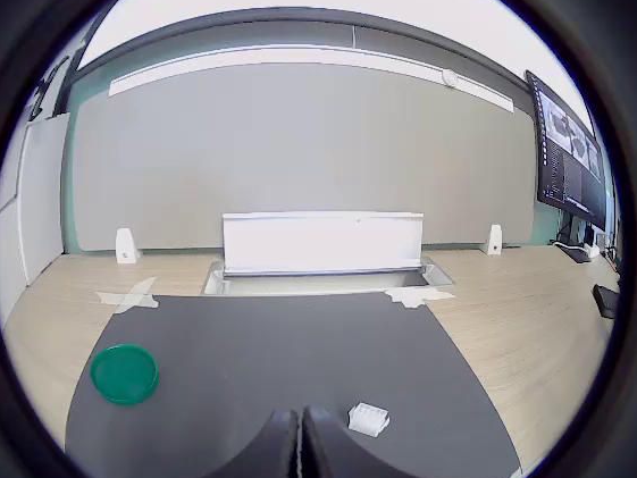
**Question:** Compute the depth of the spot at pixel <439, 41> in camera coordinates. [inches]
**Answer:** ~15.7 in

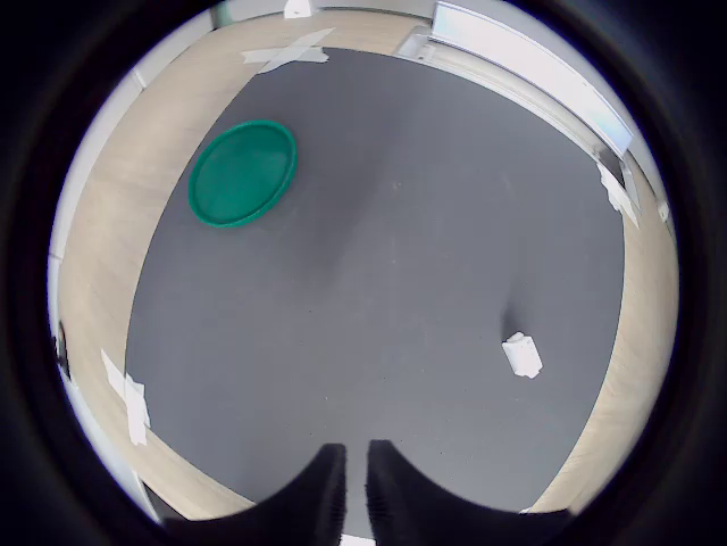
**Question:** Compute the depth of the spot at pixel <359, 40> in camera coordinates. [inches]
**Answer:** ~8.8 in

